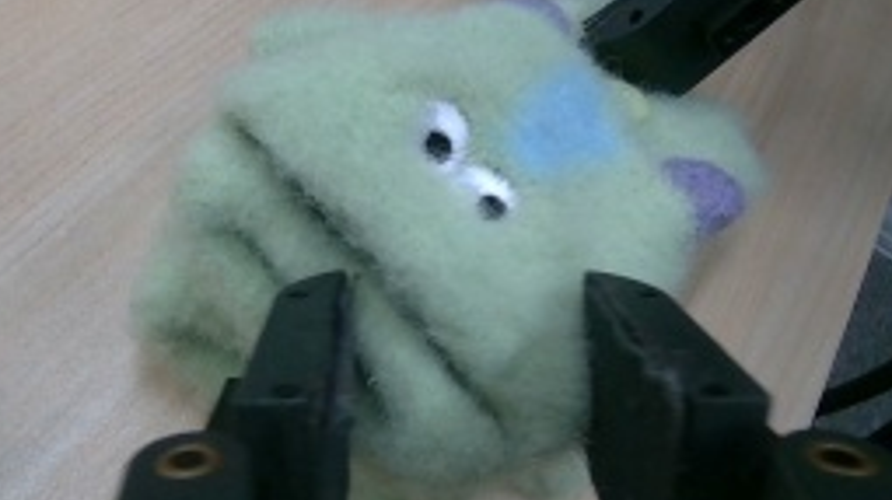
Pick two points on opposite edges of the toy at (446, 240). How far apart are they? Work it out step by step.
Actual size ≈ 5.0 cm
Edge pixels: (223, 106), (579, 321)
Size in the image = √((579 - 223)² + (321 - 106)²) = 416 px
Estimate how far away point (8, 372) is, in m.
0.125
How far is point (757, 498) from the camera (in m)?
0.068
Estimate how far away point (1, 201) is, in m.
0.139
